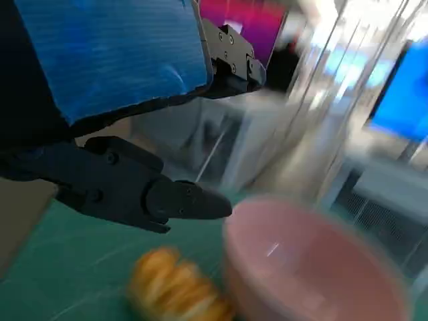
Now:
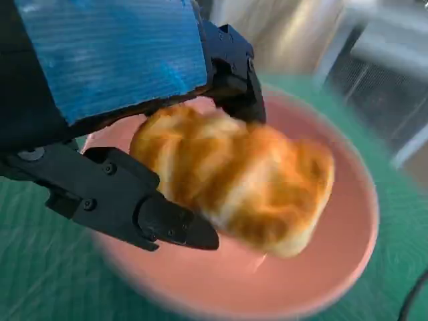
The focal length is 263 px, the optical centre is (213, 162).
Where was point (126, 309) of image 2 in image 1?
out of view
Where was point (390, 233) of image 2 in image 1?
out of view
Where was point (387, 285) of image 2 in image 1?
out of view
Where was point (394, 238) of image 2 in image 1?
out of view
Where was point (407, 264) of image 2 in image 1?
out of view
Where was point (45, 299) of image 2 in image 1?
out of view
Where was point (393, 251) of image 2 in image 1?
out of view
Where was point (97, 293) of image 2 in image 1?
out of view
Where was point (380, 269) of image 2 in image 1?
out of view
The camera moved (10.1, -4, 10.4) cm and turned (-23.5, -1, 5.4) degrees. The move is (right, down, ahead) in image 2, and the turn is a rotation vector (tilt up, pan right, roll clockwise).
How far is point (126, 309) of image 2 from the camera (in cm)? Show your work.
Same point in image 1: out of view, so can't triangulate
Depth: about 18.8 cm
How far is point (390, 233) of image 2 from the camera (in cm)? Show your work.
Same point in image 1: out of view, so can't triangulate
Depth: about 28.3 cm
